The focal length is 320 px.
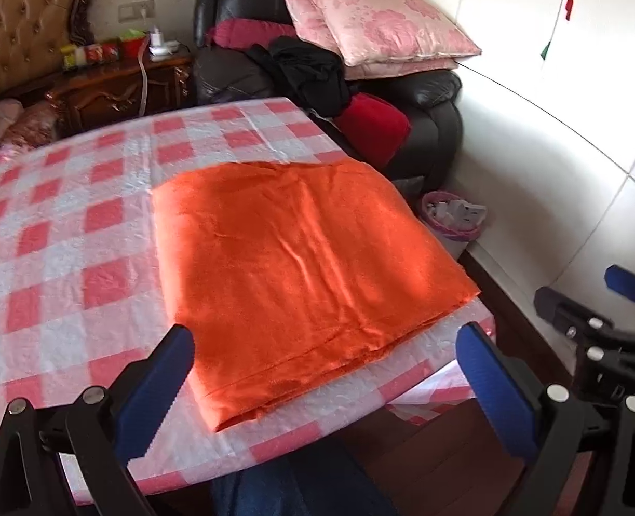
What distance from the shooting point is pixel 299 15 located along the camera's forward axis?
0.874 metres

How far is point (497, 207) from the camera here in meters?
1.017

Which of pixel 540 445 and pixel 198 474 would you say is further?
pixel 198 474

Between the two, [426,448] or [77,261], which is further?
[426,448]

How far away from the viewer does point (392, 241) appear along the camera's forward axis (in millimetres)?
311

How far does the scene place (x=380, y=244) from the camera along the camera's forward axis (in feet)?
1.015

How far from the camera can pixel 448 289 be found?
10.73 inches

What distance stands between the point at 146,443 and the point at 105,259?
0.290 m

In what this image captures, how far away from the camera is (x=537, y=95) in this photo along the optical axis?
0.720m

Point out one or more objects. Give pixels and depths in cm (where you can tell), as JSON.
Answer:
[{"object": "pink-and-white checked table", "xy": [42, 259]}, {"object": "orange pants", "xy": [299, 259], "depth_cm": 29.2}]

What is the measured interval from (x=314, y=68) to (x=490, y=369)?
2.945 ft

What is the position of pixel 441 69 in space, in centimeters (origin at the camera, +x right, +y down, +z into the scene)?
(44.0, -66.6, 93.1)

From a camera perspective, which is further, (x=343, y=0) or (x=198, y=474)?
(x=343, y=0)

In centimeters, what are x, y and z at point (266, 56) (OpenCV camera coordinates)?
(-15.6, -58.5, 79.6)

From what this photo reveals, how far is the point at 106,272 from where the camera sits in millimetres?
283

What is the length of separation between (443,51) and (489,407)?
108.0 centimetres

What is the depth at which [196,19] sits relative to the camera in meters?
0.952

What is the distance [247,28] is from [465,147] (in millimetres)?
906
